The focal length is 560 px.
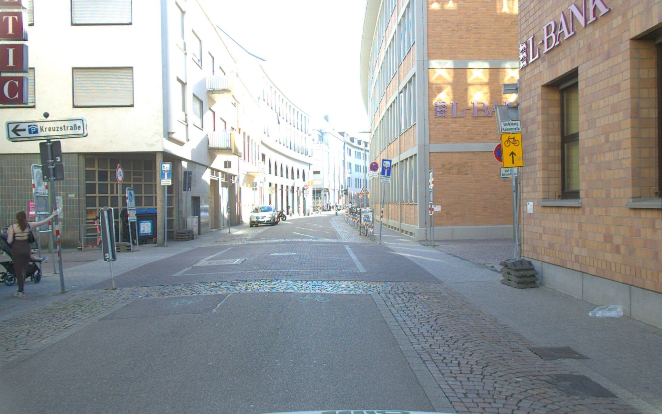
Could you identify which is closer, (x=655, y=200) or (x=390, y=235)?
(x=655, y=200)

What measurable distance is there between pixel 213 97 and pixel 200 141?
376 centimetres

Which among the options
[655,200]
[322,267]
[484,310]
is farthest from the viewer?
[322,267]

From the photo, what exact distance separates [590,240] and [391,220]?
22.5 metres

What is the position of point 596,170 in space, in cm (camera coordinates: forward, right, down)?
(841, 393, -48)

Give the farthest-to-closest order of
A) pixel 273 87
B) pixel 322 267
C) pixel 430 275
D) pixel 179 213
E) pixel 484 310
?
pixel 273 87 → pixel 179 213 → pixel 322 267 → pixel 430 275 → pixel 484 310

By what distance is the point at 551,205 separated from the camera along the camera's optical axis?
10.0m

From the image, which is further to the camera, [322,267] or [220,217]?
[220,217]

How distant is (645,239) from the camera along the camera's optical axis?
7.17 meters

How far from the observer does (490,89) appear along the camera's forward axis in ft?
74.5

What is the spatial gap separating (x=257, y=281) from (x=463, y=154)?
1391 centimetres

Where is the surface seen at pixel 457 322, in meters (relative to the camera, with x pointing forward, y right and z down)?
(7.45, 1.62, 1.51)

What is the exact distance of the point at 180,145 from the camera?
2485 cm

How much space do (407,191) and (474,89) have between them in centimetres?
586

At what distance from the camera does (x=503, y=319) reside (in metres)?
7.83

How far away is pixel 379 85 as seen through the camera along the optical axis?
37.8 m

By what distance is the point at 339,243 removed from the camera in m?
21.3

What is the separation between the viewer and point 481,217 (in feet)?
74.5

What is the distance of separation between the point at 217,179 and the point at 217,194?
1.03 meters

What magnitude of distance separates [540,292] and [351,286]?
3.35m

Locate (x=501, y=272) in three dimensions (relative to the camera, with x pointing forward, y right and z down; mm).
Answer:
(12324, 3657, 1454)

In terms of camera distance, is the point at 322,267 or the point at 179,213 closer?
the point at 322,267

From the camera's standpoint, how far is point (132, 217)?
19.8 metres
